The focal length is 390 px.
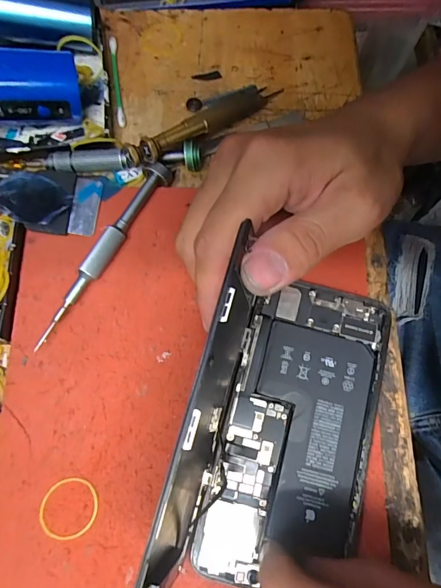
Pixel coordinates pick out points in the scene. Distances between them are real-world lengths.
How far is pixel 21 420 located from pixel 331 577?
17.2 cm

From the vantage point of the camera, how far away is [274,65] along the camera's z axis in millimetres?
277

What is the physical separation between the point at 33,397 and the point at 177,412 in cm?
7.8

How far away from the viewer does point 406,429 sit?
21.4 cm

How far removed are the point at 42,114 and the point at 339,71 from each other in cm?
19.8

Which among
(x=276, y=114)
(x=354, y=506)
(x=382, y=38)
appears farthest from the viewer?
(x=382, y=38)

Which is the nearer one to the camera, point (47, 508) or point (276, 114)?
point (47, 508)

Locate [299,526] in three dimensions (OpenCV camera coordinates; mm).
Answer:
(39, 115, 192)

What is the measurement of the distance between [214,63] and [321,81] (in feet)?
0.248

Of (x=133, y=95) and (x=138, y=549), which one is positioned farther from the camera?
(x=133, y=95)

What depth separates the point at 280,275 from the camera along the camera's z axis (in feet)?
0.520

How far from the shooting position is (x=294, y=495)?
0.196 m

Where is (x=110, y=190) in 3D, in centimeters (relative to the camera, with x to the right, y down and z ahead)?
(-6.9, -6.5, 25.0)

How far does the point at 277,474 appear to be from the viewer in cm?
20.0

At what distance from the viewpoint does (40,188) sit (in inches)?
9.43

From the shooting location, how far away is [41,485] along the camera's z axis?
205 mm

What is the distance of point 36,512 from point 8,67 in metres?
0.240

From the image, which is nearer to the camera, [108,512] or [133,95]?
[108,512]

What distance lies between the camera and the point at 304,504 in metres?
0.195

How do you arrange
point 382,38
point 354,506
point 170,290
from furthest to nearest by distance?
point 382,38 → point 170,290 → point 354,506

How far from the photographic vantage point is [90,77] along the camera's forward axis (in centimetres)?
27.2

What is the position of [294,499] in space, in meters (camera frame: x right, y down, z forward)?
(0.038, 0.104, 0.196)

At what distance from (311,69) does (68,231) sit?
200 millimetres
